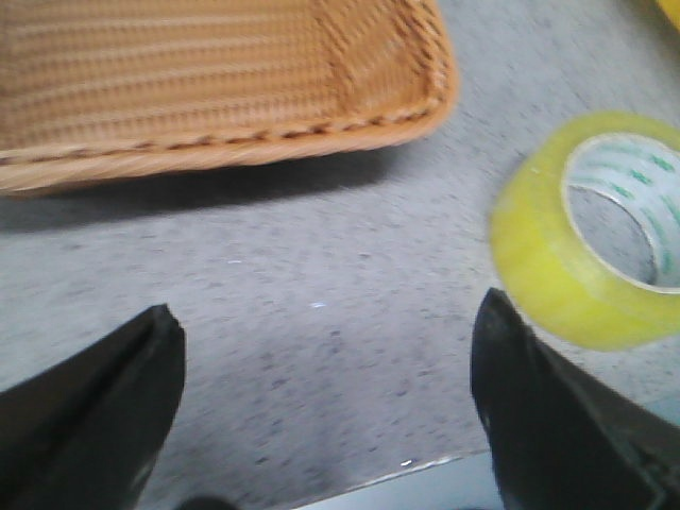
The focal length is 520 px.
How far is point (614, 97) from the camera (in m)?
0.332
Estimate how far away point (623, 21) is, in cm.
36.5
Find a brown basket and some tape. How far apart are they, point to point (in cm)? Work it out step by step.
Brown basket: at (119, 89), depth ≈ 27.2 cm
Tape: at (622, 156), depth ≈ 26.7 cm
Difference in the image plane ≈ 26.0 cm
Depth difference = 27.2 - 26.7 = 0.5 cm
Total distance = √(difference in the image plane² + depth difference²) = √(26.0² + 0.5²) = 26.0 cm
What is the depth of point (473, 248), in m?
0.271
